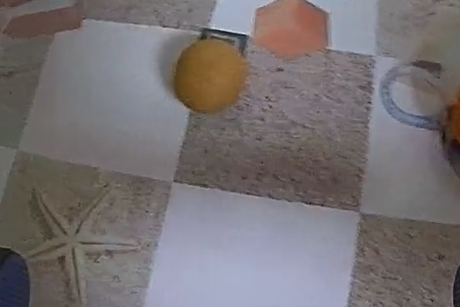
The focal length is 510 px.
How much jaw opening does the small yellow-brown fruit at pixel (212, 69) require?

It's about 2.4 centimeters across.

